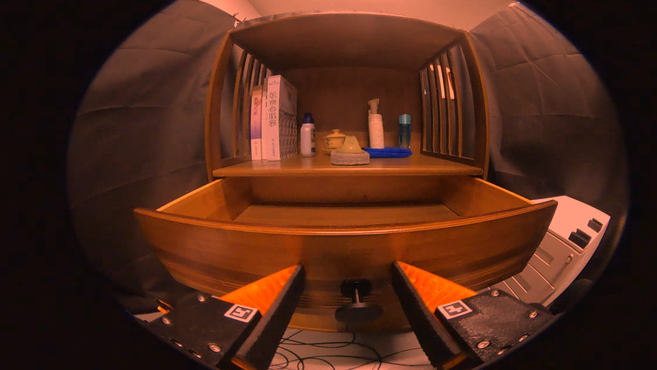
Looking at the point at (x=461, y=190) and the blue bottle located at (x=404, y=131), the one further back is the blue bottle located at (x=404, y=131).
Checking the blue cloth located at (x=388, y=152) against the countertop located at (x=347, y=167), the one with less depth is the countertop.
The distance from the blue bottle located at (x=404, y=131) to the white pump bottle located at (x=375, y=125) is 8.8 centimeters.
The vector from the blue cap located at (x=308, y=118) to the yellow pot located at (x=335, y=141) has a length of 10.5 centimeters.
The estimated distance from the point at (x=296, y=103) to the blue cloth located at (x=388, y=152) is 33.9 centimeters.
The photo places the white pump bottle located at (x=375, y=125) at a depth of 52.1 centimeters.
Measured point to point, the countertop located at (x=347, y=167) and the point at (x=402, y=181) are 17.4 centimeters apart.
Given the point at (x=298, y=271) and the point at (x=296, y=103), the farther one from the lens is the point at (x=296, y=103).
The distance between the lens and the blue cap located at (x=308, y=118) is 49.4 centimeters.
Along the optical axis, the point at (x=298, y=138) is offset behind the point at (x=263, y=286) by 49.6 centimeters.
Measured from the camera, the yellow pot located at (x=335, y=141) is 51.2 centimeters away.
